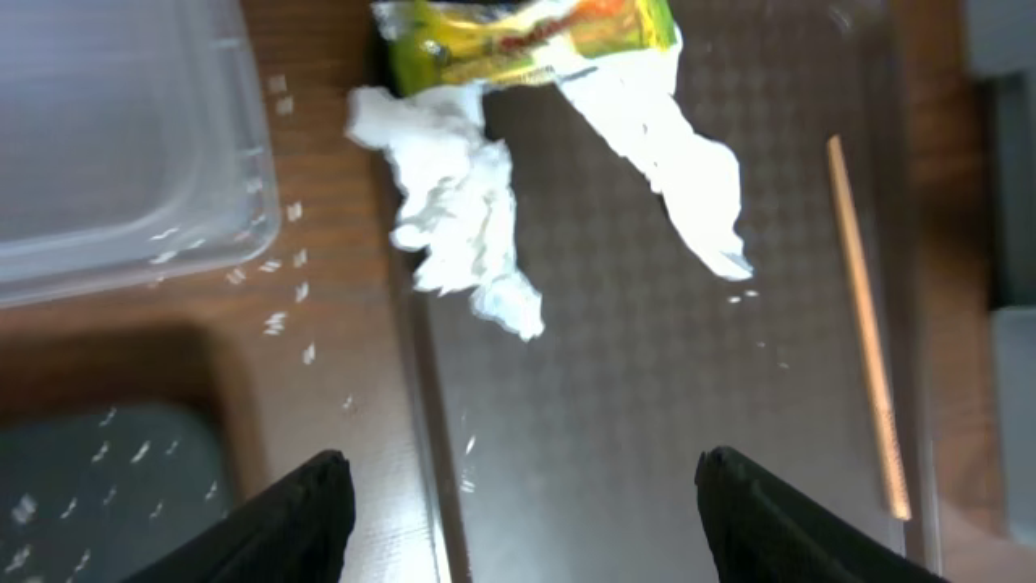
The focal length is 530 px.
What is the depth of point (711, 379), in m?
0.29
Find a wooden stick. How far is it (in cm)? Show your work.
Pixel: (879, 391)
Edges: (834, 136), (901, 519)
Apparent size = sqrt((901 - 834)^2 + (519 - 136)^2) = 389 px
Actual size: about 24.6 cm
Distance from the camera = focal length * actual size / apparent size = 530 * 24.6 / 389 = 33.5 cm
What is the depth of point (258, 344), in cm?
22.9
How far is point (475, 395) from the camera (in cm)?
25.5
